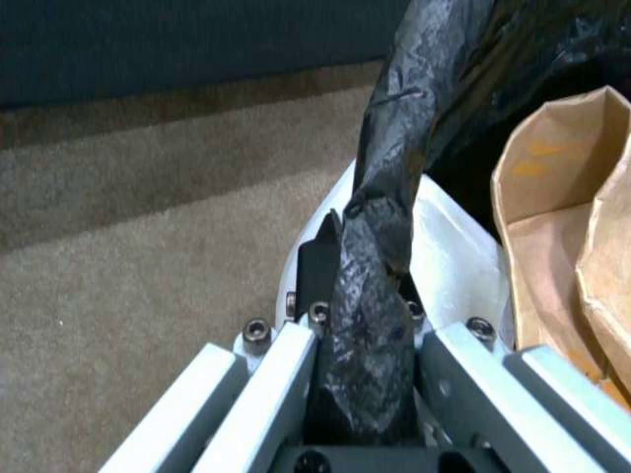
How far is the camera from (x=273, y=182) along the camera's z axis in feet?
1.733

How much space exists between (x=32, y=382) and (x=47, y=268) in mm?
102

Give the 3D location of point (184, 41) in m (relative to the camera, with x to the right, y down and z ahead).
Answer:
(-0.120, -0.133, 0.298)

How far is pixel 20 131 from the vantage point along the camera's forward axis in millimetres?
448

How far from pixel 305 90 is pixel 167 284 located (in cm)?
37.5

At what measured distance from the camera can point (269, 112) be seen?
581 mm

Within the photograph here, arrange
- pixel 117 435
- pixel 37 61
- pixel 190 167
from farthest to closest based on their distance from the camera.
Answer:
1. pixel 190 167
2. pixel 117 435
3. pixel 37 61

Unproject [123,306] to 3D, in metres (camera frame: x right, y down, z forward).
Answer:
(-0.237, 0.070, 0.398)

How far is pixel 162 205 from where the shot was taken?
1.512ft

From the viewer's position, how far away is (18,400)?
1.106 feet

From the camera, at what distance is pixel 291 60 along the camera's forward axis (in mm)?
359

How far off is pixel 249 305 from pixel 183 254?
105 millimetres

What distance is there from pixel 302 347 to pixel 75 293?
0.421 m

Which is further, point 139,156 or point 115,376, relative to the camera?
point 139,156

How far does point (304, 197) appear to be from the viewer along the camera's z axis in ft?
1.757

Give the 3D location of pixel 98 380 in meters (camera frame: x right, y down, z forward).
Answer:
(-0.245, 0.127, 0.362)

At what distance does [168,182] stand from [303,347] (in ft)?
1.492

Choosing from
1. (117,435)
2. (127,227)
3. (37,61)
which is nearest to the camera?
(37,61)

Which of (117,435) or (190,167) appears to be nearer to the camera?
(117,435)

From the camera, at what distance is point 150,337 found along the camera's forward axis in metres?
0.395

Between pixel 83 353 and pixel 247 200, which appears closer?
pixel 83 353

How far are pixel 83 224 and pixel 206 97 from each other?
0.801 ft

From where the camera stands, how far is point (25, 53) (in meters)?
0.256
